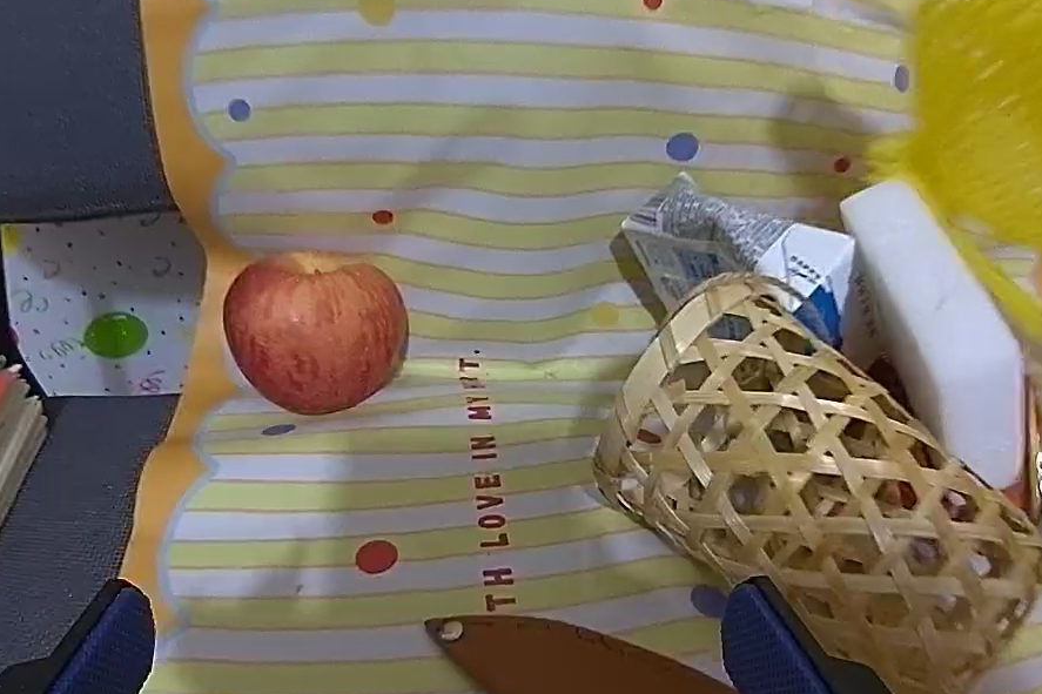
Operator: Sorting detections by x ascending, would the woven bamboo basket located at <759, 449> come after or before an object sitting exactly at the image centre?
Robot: After
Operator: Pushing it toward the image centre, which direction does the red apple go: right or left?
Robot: Right
